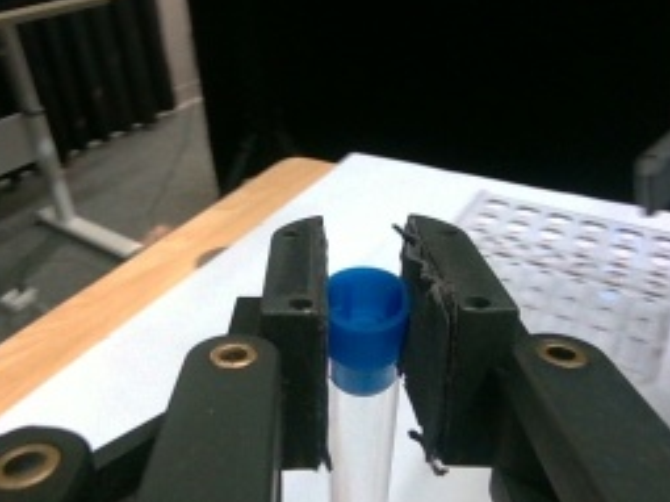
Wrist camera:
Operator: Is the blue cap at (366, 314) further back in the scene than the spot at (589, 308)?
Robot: no
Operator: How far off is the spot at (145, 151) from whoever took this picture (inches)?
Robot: 92.7 inches
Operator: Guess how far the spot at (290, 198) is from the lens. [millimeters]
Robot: 671 millimeters
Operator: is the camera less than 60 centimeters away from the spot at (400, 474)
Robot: yes
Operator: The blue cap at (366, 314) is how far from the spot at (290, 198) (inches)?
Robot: 23.0 inches
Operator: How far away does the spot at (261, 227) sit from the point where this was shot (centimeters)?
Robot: 57.8 centimeters
